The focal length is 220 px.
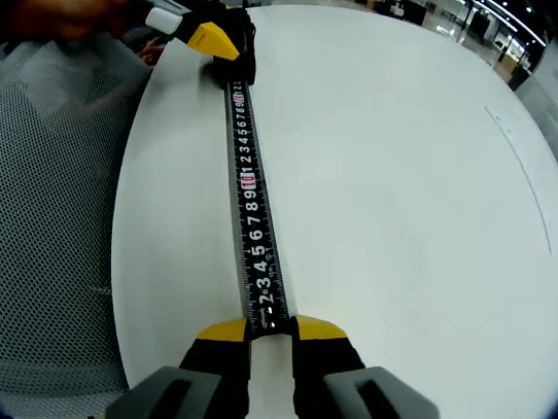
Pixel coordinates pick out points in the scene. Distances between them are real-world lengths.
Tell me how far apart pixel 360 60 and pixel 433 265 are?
0.283 m

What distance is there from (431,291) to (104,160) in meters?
0.333

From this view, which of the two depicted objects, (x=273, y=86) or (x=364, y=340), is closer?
(x=364, y=340)

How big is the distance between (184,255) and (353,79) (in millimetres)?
261

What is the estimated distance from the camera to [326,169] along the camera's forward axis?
16.7cm

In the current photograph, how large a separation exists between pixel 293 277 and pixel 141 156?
0.177 meters

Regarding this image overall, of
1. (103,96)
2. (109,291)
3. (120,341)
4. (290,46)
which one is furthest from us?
(290,46)

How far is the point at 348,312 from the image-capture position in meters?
0.125

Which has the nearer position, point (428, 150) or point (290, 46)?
point (428, 150)

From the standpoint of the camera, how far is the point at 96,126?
16.8 centimetres

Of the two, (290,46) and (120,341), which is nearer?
(120,341)

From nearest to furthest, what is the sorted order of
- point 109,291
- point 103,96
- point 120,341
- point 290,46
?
point 120,341
point 109,291
point 103,96
point 290,46

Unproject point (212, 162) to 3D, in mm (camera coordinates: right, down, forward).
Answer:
(-55, -39, 171)

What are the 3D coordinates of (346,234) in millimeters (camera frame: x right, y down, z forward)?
(47, 17, 147)

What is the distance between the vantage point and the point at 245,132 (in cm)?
16.8

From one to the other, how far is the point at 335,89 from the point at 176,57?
0.261 metres

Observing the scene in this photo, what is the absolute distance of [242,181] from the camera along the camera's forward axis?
0.147 m

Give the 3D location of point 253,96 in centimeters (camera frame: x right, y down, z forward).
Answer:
(-2.6, -11.8, 20.4)

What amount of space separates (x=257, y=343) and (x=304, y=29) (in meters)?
0.452

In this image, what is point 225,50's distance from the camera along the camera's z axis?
159mm

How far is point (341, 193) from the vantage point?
159 millimetres

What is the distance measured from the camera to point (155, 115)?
200 mm

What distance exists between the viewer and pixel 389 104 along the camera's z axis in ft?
0.671
